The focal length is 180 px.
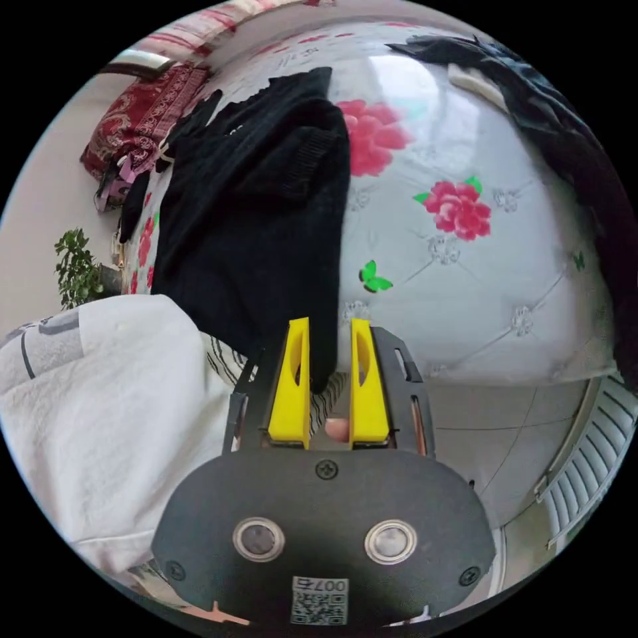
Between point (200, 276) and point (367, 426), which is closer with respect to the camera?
point (367, 426)

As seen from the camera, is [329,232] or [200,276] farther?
[200,276]

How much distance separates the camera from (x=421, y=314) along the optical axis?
0.176 metres

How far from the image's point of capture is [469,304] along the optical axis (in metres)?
0.154

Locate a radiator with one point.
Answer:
[585,452]

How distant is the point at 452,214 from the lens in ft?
0.495

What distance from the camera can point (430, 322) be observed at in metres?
0.173

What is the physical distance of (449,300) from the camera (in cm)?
16.3

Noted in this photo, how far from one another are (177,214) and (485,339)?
0.613m

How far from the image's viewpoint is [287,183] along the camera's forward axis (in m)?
0.204

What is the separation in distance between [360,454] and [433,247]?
19.9cm

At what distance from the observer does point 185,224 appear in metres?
0.305

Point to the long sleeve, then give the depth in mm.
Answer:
(259, 219), 229 mm

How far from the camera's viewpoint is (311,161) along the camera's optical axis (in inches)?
7.35

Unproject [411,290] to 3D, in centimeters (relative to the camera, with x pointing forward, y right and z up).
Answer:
(17.8, 9.5, 3.7)

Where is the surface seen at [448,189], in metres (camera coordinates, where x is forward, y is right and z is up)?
(0.148, 0.147, 0.156)

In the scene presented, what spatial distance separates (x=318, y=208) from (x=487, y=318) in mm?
224

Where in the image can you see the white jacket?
(100,399)

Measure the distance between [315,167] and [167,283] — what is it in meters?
0.408

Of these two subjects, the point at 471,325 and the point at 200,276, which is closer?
the point at 471,325
